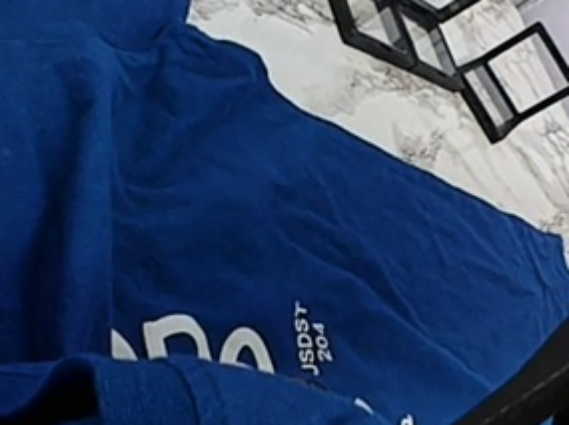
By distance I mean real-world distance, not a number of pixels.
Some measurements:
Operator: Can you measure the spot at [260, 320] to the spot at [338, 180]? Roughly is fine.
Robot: It comes to 0.11 metres.
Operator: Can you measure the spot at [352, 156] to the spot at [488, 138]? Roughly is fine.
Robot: It comes to 0.21 metres.
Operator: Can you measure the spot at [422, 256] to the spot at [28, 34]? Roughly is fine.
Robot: It comes to 0.23 metres.
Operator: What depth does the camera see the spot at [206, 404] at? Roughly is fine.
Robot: The spot at [206, 404] sits about 0.11 metres away.
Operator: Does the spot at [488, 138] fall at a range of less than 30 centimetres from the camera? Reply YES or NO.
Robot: NO
